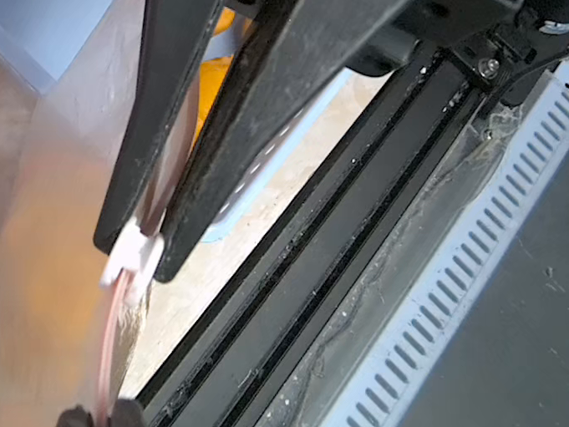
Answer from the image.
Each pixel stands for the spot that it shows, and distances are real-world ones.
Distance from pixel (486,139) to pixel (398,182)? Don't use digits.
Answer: Seventy-four millimetres
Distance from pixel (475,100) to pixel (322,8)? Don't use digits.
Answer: Four hundred eight millimetres
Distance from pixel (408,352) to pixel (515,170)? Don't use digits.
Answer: One hundred fifty-six millimetres
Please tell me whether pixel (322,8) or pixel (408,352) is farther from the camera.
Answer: Pixel (408,352)
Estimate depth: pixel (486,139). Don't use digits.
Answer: Four hundred eighty-seven millimetres
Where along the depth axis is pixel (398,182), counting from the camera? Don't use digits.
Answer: Four hundred sixty-four millimetres
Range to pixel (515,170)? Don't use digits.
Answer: Four hundred ninety-five millimetres
